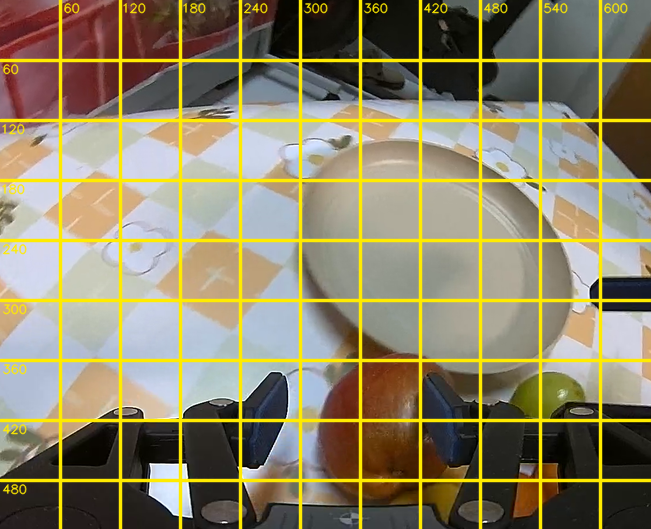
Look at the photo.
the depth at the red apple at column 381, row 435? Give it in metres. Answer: About 0.145 m
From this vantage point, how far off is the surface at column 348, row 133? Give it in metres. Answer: About 0.374 m
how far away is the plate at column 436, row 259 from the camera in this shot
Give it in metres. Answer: About 0.294 m
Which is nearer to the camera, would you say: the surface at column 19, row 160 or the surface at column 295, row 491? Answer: The surface at column 295, row 491
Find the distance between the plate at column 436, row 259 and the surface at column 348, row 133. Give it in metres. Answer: About 0.149 m
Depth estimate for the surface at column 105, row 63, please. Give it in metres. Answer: About 0.711 m
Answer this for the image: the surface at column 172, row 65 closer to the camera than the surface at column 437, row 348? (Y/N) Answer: N
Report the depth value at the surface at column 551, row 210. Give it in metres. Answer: About 0.365 m
